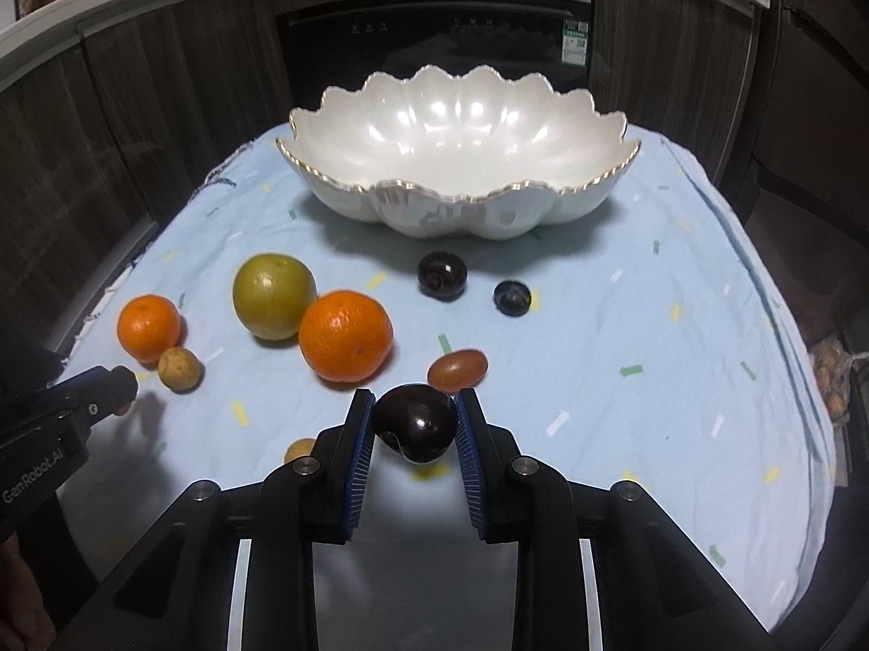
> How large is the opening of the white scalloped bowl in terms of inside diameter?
Approximately 0.266 m.
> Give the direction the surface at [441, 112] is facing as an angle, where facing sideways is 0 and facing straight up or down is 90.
Approximately 49 deg.
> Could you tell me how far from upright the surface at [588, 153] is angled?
Approximately 39 deg.
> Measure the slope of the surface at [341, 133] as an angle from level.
Approximately 57 deg.
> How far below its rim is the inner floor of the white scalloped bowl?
Approximately 0.059 m.
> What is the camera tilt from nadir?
Approximately 37 deg.
